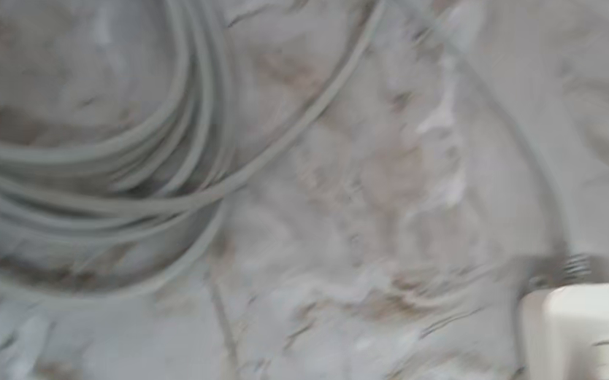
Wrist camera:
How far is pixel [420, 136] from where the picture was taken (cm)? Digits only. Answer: 32.2
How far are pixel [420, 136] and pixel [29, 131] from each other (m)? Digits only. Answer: 0.220
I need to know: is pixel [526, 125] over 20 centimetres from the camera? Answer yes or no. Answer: Yes
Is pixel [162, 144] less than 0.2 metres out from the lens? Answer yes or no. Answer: No
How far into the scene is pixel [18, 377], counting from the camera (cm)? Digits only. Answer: 23.6
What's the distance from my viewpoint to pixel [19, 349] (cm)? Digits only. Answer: 24.0
